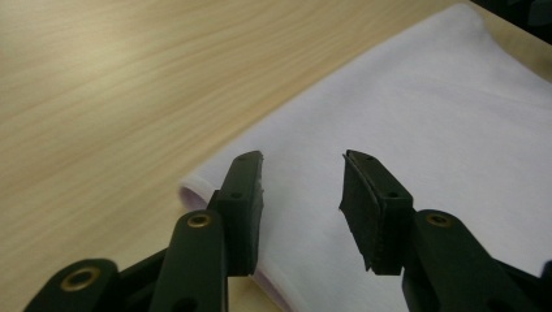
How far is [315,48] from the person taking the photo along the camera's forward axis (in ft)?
0.834

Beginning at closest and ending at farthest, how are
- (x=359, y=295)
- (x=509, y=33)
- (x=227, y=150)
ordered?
1. (x=359, y=295)
2. (x=227, y=150)
3. (x=509, y=33)

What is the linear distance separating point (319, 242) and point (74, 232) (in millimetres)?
120

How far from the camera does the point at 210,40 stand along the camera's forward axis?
229 mm

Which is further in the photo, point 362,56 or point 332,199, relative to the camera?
point 362,56

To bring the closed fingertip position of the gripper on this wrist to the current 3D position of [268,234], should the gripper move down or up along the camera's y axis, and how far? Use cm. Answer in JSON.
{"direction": "down", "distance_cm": 3.3}

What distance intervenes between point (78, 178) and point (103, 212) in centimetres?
2.4

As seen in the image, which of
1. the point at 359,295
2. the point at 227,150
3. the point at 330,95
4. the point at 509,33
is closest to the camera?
the point at 359,295

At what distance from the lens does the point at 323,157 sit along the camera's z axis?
185 mm

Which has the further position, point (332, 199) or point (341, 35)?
point (341, 35)

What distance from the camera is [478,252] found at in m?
0.059

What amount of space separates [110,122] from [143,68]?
5.2 cm

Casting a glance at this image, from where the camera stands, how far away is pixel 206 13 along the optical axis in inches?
9.76

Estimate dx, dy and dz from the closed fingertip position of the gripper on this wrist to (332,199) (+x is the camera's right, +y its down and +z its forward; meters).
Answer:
(0.024, 0.018, 0.055)

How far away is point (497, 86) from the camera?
279 millimetres

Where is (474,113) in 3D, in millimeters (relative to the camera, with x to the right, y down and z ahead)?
(176, -38, 249)

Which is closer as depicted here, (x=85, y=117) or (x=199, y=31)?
(x=85, y=117)

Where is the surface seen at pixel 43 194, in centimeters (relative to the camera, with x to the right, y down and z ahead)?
(-11.5, 1.9, 13.8)

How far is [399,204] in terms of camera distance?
0.074 meters

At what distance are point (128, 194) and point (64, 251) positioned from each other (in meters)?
0.036

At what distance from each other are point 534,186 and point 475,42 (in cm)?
18.8

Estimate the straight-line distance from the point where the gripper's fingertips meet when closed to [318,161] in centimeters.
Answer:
7.1

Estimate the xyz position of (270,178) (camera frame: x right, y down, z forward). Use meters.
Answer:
(-0.004, 0.013, 0.169)

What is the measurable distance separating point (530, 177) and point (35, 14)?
1.276 ft

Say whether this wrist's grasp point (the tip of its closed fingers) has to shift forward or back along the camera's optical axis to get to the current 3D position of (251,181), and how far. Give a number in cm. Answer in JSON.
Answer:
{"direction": "back", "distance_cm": 3.0}

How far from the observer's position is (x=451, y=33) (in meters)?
0.312

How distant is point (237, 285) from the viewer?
0.444 ft
